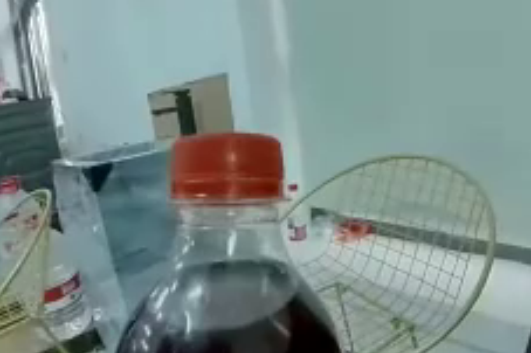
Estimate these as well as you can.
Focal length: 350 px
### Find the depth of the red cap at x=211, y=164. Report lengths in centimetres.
9.3 centimetres

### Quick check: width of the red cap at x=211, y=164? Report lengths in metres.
0.017 metres

